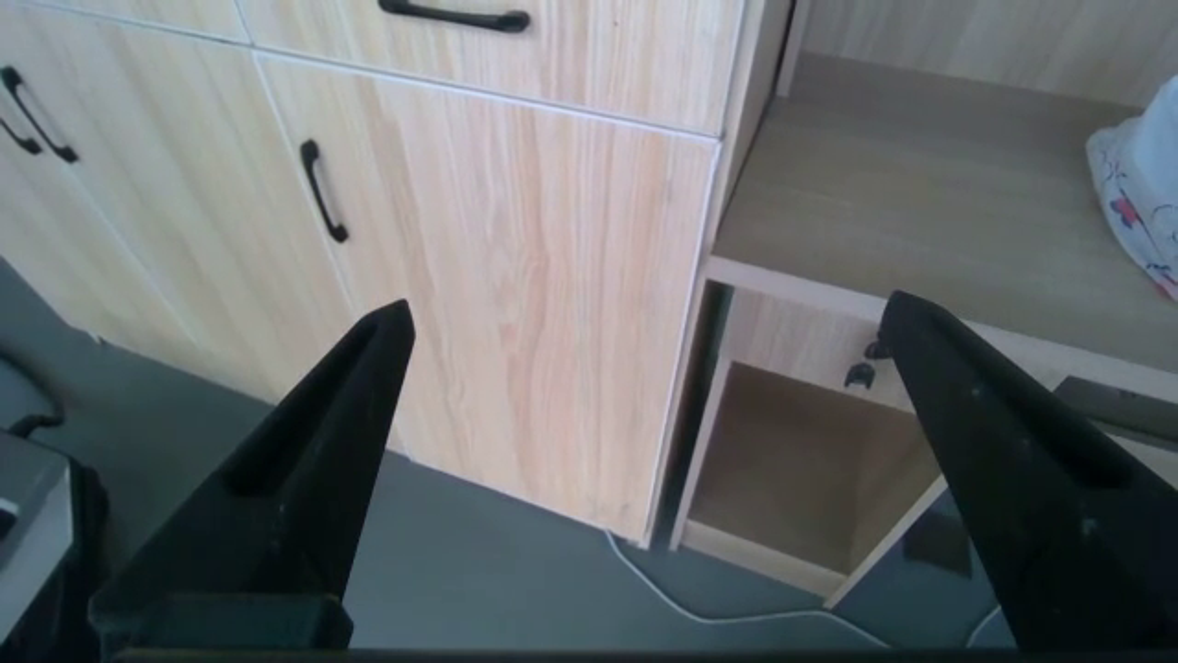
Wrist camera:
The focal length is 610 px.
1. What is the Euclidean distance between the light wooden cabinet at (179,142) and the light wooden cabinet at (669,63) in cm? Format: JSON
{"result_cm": 58.8}
